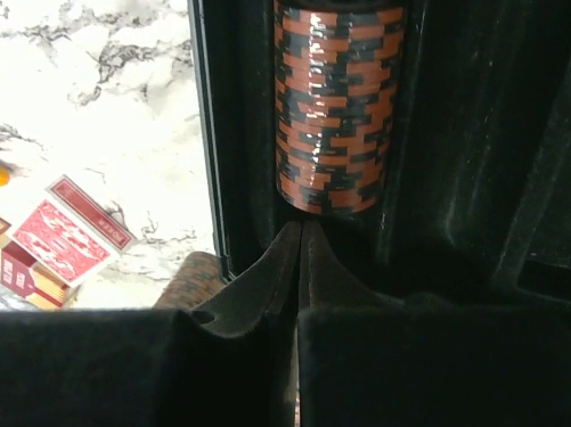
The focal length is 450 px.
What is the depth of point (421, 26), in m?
0.129
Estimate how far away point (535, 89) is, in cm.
13.7
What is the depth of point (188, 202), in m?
0.269
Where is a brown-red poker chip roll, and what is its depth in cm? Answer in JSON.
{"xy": [336, 84], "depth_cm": 12.7}
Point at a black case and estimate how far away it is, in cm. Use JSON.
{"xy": [535, 188], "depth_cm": 14.6}
